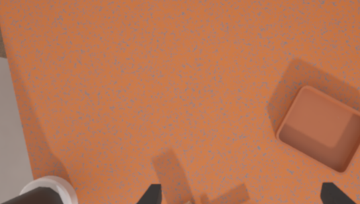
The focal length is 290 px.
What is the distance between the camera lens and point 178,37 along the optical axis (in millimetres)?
461

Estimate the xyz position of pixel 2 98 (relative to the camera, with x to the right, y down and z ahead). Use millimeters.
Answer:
(-494, -11, 874)

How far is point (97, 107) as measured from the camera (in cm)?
48.4

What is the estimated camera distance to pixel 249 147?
439mm

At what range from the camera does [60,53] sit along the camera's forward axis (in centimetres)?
49.6

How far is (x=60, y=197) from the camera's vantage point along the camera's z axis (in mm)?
472

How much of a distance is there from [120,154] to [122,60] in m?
0.150

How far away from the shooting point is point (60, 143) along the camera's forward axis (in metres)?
0.495

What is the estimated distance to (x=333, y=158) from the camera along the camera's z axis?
0.413m

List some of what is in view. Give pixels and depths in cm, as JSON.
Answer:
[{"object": "tray", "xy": [323, 129], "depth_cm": 41.6}]

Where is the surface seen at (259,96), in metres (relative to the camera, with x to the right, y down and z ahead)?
(0.125, -0.009, 0.437)

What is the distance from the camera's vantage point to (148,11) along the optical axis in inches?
18.49
